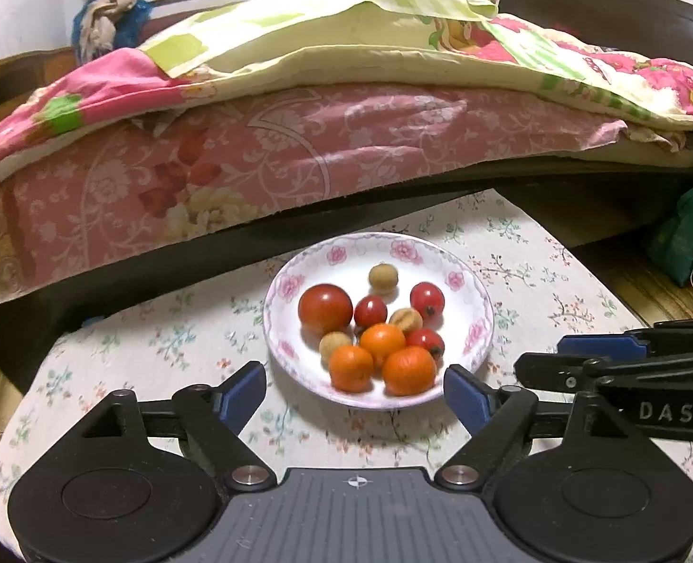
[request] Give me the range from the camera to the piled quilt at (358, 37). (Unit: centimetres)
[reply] 33.8 centimetres.
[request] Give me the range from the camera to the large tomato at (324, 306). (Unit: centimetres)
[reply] 26.5 centimetres.
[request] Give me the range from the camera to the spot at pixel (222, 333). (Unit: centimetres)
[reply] 29.7 centimetres.
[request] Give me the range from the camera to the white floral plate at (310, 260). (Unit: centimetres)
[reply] 32.2 centimetres.
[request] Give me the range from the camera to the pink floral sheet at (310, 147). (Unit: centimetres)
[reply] 31.1 centimetres.
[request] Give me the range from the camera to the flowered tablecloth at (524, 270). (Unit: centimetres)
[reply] 34.7 centimetres.
